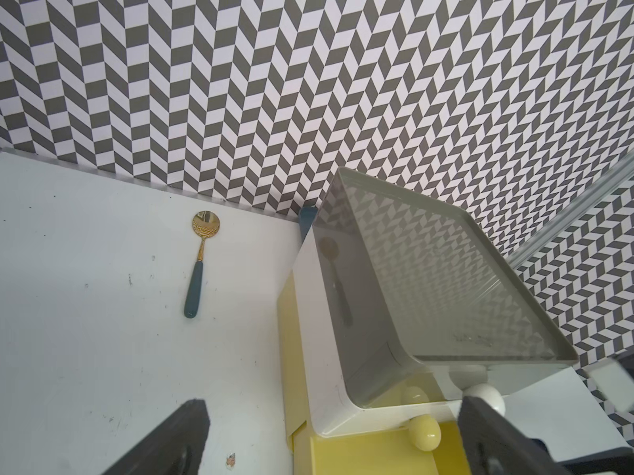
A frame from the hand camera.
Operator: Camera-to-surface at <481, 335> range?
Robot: 202 mm
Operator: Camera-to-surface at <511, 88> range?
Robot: 499 mm
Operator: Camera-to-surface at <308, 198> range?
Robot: 569 mm
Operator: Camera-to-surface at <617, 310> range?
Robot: 624 mm
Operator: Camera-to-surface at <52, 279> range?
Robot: 309 mm
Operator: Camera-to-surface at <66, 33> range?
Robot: 348 mm
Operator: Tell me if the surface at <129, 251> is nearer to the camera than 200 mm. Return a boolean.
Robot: False
